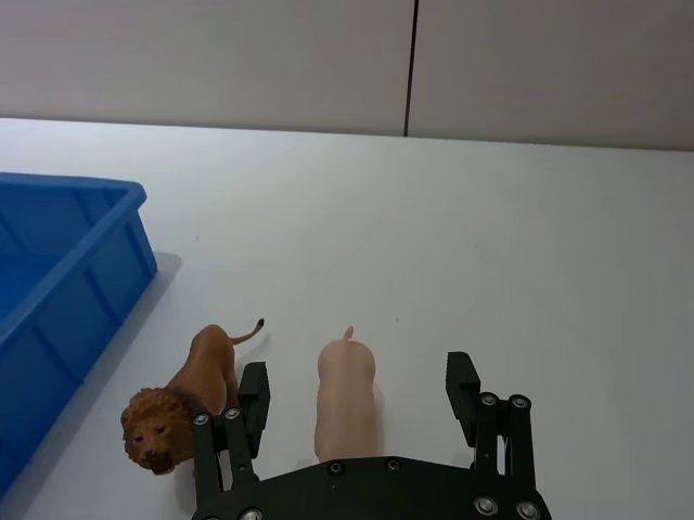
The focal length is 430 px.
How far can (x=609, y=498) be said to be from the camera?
8.16 inches

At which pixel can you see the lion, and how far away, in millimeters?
(183,400), 176 millimeters

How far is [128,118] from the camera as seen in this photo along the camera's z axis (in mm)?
530

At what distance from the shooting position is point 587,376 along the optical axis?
10.24 inches

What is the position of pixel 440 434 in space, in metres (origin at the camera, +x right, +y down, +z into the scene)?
(0.052, 0.095, 0.232)

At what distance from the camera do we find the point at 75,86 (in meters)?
0.509

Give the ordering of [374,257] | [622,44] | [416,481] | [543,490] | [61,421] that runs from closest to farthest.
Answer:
[416,481] < [543,490] < [61,421] < [374,257] < [622,44]

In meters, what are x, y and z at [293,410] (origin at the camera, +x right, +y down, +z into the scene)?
(-0.030, 0.086, 0.244)

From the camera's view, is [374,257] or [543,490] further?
[374,257]

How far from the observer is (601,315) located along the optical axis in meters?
0.297

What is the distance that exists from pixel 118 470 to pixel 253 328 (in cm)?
11.0

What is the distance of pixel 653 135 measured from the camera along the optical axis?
46.8 centimetres

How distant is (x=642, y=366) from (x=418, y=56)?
0.355 meters

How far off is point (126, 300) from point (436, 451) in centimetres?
22.2

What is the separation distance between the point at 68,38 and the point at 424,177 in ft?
1.388

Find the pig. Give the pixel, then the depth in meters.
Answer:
(347,403), 0.191 meters

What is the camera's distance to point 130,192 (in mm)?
284

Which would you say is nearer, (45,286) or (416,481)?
(416,481)

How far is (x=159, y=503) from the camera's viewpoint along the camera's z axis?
0.674ft
